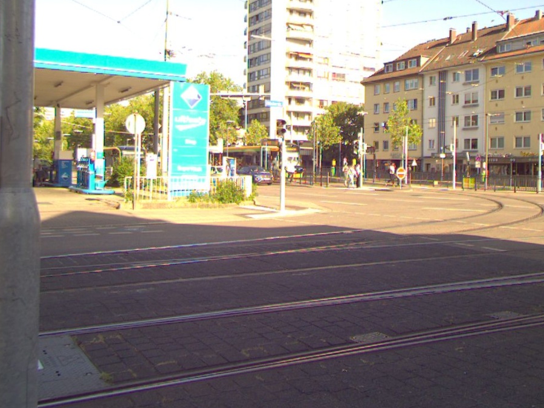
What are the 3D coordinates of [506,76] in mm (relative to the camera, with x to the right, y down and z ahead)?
(27467, -14359, 69003)

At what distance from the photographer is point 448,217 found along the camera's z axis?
15.2 m

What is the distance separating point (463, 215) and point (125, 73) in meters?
14.7

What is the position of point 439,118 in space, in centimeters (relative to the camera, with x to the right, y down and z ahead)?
(2200, -1087, 7795)

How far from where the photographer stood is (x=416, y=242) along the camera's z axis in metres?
10.4

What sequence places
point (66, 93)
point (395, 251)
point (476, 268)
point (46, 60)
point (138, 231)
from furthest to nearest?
point (66, 93) > point (46, 60) > point (138, 231) > point (395, 251) > point (476, 268)

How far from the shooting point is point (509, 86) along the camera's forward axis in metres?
68.6

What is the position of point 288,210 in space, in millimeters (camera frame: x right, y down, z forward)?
(511, 165, 18269)

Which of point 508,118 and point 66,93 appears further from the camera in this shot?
point 508,118

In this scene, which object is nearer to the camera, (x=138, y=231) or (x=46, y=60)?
(x=138, y=231)

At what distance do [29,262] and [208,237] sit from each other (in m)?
3.55

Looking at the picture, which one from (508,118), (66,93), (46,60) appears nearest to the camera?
(46,60)

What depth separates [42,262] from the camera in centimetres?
786

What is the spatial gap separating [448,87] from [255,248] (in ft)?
239

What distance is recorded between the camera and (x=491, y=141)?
235 ft

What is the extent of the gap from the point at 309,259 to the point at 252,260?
2.90 feet

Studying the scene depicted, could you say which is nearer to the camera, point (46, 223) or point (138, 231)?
point (138, 231)

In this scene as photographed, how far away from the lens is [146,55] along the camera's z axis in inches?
907

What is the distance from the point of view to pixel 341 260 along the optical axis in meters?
8.46

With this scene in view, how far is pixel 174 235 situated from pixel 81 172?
17.0m

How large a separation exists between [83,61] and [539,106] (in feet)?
188

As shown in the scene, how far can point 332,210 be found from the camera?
18.3 metres

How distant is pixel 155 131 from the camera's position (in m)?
33.5
